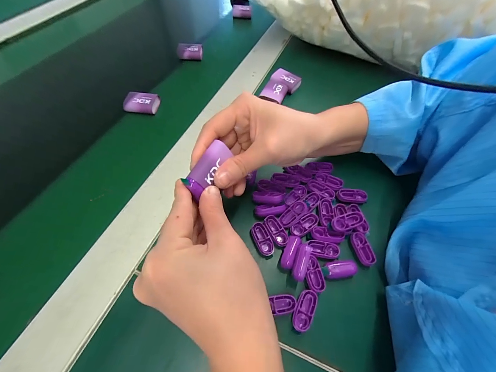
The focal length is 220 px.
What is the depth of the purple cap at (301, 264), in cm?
21.0
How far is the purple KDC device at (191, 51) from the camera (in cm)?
40.3
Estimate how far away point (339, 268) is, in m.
0.215
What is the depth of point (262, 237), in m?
0.227
